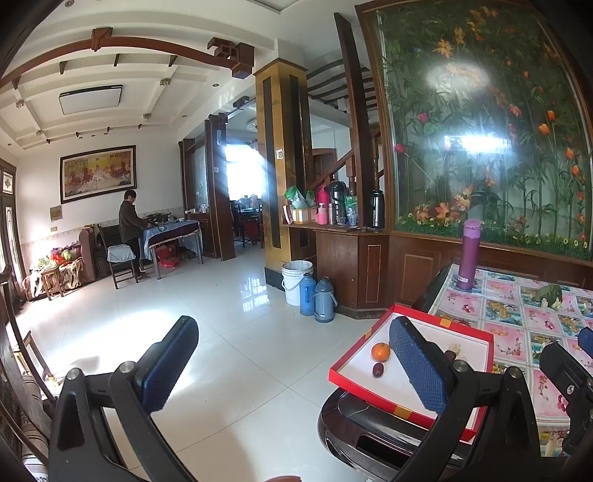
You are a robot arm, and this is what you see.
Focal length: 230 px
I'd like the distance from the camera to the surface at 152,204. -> Maybe 4164 millimetres.
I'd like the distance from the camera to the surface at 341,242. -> Maybe 1749 millimetres.
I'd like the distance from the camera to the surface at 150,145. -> Maybe 3836 millimetres.
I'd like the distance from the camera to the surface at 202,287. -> Maybe 2639 millimetres.
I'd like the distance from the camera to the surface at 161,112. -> Maybe 3187 millimetres.
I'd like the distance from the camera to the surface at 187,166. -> Maybe 4316 millimetres.
